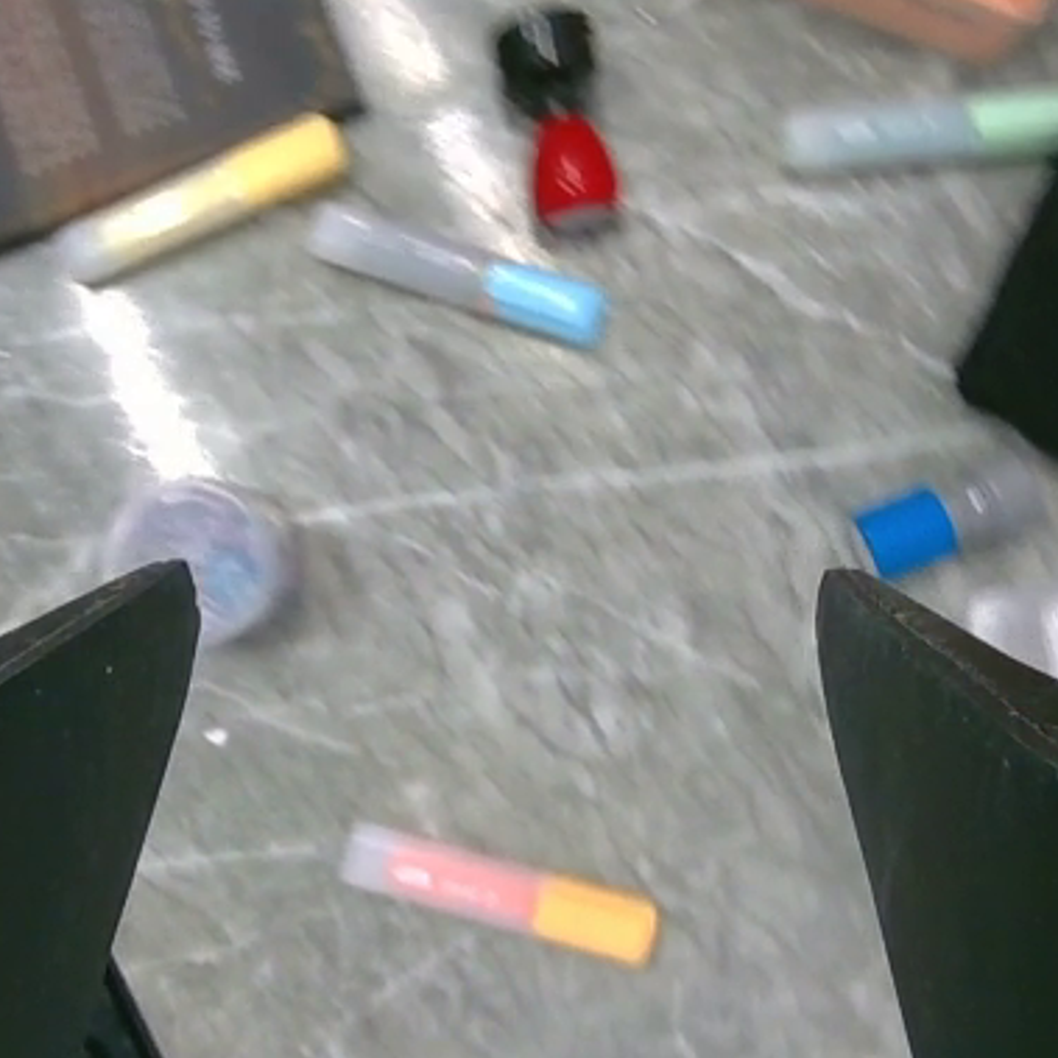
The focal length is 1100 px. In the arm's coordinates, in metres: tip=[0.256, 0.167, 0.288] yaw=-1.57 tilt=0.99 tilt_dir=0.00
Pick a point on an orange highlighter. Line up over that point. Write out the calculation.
Orange highlighter: pixel (576, 914)
Going straight down, the gripper lands at: (534, 587)
Gap right in the picture ≈ 0.016 m
Gap up in the picture ≈ -0.118 m
Picture right, in the arm's axes = (cos(yaw), sin(yaw)) = (cos(-1.57), sin(-1.57)) = (0.001, -1.000)
Picture up, in the arm's axes = (-sin(yaw), cos(yaw)) = (1.000, 0.001)
Move = gap right × picture right + gap up × picture up = 0.016 × (0.001, -1.000) + (-0.118) × (1.000, 0.001) = (-0.118, -0.016) m
New position = tip + move = (0.256, 0.167) + (-0.118, -0.016) = (0.138, 0.151) m
Length of the move = √((-0.118)² + (-0.016)²) = 0.119 m
Already lined up (within 0.02 m)? 0.119 ≥ 0.02, so no
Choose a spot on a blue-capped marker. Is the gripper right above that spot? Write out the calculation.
Blue-capped marker: pixel (551, 305)
Going straight down, the gripper lands at: (534, 587)
Gap right in the picture ≈ 0.007 m
Gap up in the picture ≈ 0.107 m
Picture right, in the arm's axes = (cos(yaw), sin(yaw)) = (cos(-1.57), sin(-1.57)) = (0.001, -1.000)
Picture up, in the arm's axes = (-sin(yaw), cos(yaw)) = (1.000, 0.001)
Move = gap right × picture right + gap up × picture up = 0.007 × (0.001, -1.000) + 0.107 × (1.000, 0.001) = (0.107, -0.007) m
New position = tip + move = (0.256, 0.167) + (0.107, -0.007) = (0.363, 0.160) m
Length of the move = √(0.107² + (-0.007)²) = 0.107 m
Lined up (within 0.02 m)? 0.107 ≥ 0.02, so no
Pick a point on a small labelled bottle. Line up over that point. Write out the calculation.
Small labelled bottle: pixel (917, 529)
Going straight down, the gripper lands at: (534, 587)
Gap right in the picture ≈ 0.141 m
Gap up in the picture ≈ 0.021 m
Picture right, in the arm's axes = (cos(yaw), sin(yaw)) = (cos(-1.57), sin(-1.57)) = (0.001, -1.000)
Picture up, in the arm's axes = (-sin(yaw), cos(yaw)) = (1.000, 0.001)
Move = gap right × picture right + gap up × picture up = 0.141 × (0.001, -1.000) + 0.021 × (1.000, 0.001) = (0.021, -0.141) m
New position = tip + move = (0.256, 0.167) + (0.021, -0.141) = (0.277, 0.026) m
Length of the move = √(0.021² + (-0.141)²) = 0.143 m
Already lined up (within 0.02 m)? 0.143 ≥ 0.02, so no
